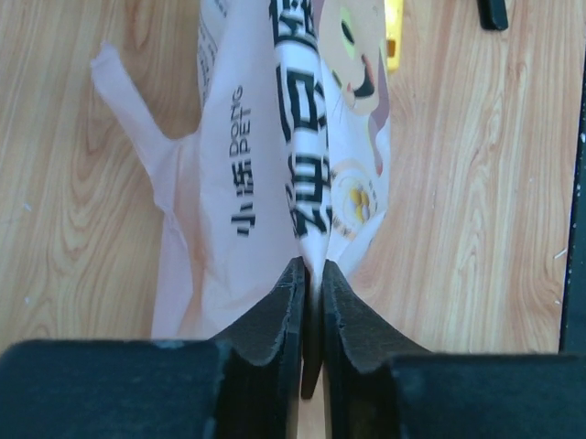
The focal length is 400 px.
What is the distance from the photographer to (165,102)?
29.8cm

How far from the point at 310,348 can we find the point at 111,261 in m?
0.221

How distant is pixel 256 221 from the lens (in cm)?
16.2

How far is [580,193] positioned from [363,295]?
0.200 m

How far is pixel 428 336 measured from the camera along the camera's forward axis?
0.964 ft

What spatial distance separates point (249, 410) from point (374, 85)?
194 mm

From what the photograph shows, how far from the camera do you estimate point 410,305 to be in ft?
0.968

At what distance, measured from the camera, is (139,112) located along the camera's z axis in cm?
27.9

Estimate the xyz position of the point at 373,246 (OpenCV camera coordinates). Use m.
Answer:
(0.061, 0.020, 0.297)

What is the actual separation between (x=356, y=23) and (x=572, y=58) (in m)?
0.247

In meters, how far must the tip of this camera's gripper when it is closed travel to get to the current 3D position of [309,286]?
0.031

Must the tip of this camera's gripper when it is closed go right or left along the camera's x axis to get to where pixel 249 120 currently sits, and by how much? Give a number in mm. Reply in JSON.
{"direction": "left", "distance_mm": 26}

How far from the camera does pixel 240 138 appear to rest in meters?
0.171

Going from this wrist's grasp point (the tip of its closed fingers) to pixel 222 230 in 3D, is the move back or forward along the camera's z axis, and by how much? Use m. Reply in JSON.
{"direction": "forward", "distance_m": 0.023}

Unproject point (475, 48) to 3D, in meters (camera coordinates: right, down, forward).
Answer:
(0.150, -0.141, 0.315)

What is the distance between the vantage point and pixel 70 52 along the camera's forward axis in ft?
0.976

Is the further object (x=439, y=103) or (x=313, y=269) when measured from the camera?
(x=439, y=103)

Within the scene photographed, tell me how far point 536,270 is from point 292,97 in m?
0.274

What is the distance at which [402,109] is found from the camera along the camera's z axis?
30.8cm

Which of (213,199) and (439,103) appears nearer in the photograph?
(213,199)

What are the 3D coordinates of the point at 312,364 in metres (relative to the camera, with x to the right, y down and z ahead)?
(0.006, 0.041, 0.111)

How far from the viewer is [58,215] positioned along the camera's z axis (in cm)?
28.7

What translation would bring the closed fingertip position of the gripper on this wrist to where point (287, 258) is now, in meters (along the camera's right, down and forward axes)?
(-0.010, -0.004, 0.001)

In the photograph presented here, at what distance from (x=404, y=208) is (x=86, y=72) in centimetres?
25.6

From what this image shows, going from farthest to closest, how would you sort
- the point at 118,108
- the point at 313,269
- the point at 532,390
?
the point at 118,108 → the point at 313,269 → the point at 532,390

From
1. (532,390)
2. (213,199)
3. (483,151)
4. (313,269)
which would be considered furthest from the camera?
(483,151)

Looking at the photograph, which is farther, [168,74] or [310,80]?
[168,74]
